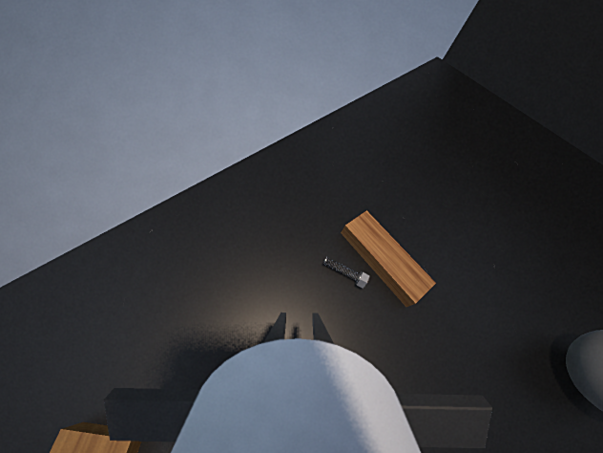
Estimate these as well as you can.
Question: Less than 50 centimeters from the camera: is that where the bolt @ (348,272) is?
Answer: yes

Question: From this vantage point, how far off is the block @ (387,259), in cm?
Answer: About 23.5 centimeters.

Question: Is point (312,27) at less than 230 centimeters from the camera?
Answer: yes

